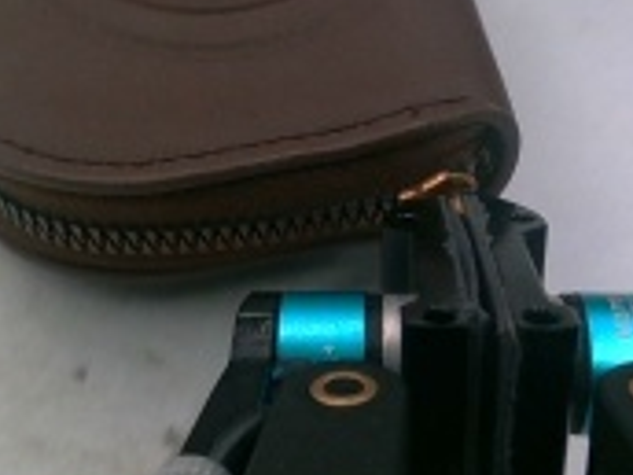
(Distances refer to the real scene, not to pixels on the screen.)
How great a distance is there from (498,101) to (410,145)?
0.55 inches

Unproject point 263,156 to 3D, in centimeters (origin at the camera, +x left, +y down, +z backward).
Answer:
(0.7, -1.1, -11.3)

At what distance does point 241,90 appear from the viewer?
0.119m

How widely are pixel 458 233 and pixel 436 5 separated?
50 mm

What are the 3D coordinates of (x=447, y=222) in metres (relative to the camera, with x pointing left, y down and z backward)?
(-0.016, -0.002, -0.098)

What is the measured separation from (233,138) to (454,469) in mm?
57

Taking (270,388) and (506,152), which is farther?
(506,152)

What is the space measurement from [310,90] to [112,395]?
0.177 ft

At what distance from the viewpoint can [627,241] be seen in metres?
0.136

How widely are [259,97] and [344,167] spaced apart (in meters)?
0.016

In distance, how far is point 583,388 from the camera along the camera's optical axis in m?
0.080

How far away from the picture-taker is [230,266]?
0.423 feet

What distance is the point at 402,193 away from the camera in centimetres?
10.6

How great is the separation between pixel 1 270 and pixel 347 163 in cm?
6.0

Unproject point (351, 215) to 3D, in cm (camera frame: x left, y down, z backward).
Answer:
(-0.5, -0.3, -10.9)

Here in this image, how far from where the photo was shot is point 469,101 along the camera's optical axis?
0.355 ft

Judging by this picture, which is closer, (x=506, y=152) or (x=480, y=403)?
(x=480, y=403)

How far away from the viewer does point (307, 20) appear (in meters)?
0.126

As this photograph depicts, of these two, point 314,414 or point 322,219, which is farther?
point 322,219

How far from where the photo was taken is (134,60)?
122mm

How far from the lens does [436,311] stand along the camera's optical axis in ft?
0.266
